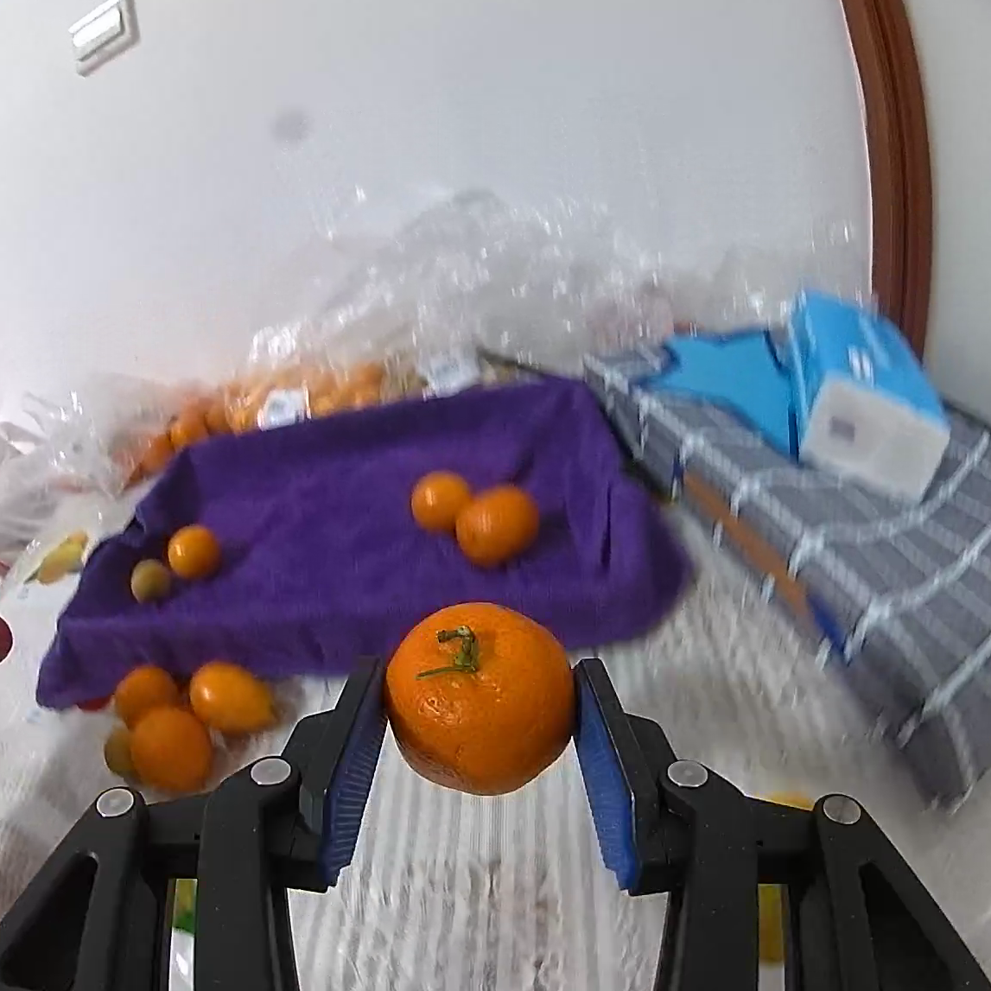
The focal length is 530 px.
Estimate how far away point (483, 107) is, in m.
0.367
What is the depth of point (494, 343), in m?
0.412
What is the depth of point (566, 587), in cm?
20.7
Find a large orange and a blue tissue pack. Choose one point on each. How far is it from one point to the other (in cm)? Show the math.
Large orange: pixel (480, 696), depth ≈ 9.8 cm
Blue tissue pack: pixel (863, 398), depth ≈ 21.4 cm
Gap across the image ≈ 22.1 cm
Depth gap = 21.4 − 9.8 = 11.6 cm
Total distance = √(gap across the image² + depth gap²) = √(22.1² + 11.6²) = 25.0 cm
